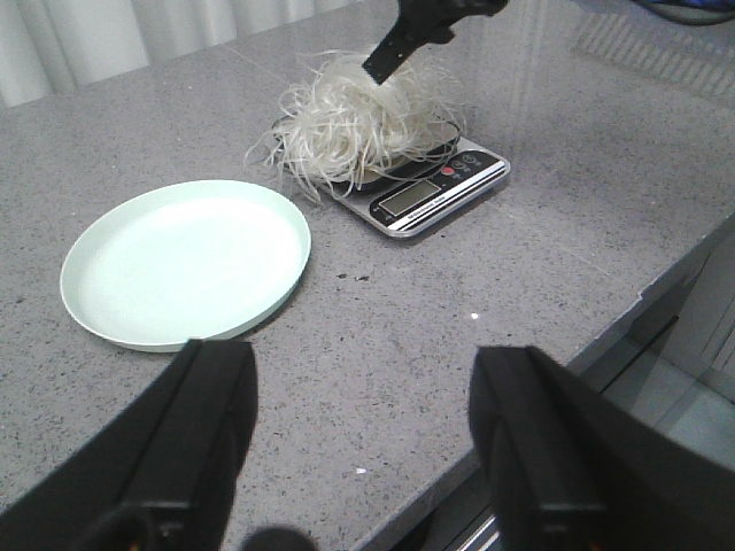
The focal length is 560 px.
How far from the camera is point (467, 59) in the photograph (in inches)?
28.56

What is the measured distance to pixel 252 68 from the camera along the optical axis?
725mm

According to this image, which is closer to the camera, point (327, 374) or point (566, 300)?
point (327, 374)

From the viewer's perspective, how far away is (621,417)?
0.083 metres

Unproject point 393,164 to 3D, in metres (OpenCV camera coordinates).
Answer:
(0.021, -0.073, 0.482)

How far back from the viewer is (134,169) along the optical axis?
556 mm

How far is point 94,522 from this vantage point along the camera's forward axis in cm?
6.6

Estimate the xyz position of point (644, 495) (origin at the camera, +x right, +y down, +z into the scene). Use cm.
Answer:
(3.3, 3.0, 6.8)

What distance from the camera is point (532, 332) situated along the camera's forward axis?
0.389m

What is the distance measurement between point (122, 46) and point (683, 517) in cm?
78.9

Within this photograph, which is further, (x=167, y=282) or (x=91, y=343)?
(x=167, y=282)

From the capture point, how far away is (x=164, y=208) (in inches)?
19.34

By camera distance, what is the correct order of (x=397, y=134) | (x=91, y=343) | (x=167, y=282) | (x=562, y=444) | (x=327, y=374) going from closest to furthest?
1. (x=562, y=444)
2. (x=327, y=374)
3. (x=91, y=343)
4. (x=167, y=282)
5. (x=397, y=134)

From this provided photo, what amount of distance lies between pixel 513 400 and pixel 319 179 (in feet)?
1.300

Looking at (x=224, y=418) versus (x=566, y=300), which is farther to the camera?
(x=566, y=300)

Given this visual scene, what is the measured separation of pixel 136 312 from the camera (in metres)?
0.406

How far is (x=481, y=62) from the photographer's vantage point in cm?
71.8

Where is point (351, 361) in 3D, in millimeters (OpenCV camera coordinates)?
(-11, 74, 374)

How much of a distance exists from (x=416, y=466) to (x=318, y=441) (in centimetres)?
5.9

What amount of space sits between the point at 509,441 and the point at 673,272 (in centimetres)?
41.5

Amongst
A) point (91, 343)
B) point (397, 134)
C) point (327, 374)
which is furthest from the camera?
point (397, 134)

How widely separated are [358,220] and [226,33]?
45.8 centimetres

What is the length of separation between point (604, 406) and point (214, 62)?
2.461 feet
